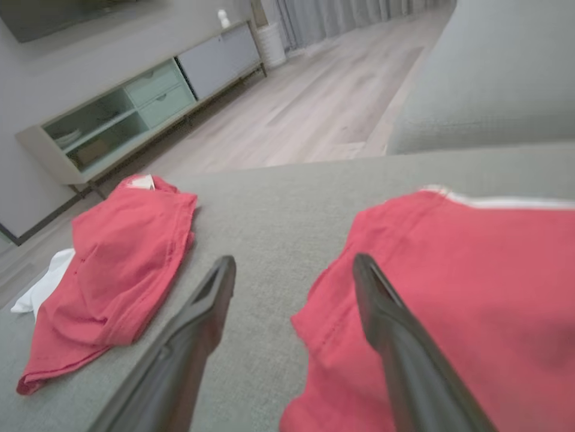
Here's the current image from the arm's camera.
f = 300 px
Relative to the camera, pixel [547, 44] is deeper than pixel [311, 228] by 0.17 metres.
Measured from the camera, pixel [237, 352] is 0.18 metres away.
Going straight from pixel [237, 352] to pixel [243, 83] covers 3.25 metres.
In this image, the depth of pixel [548, 149] is roughly 0.24 metres.
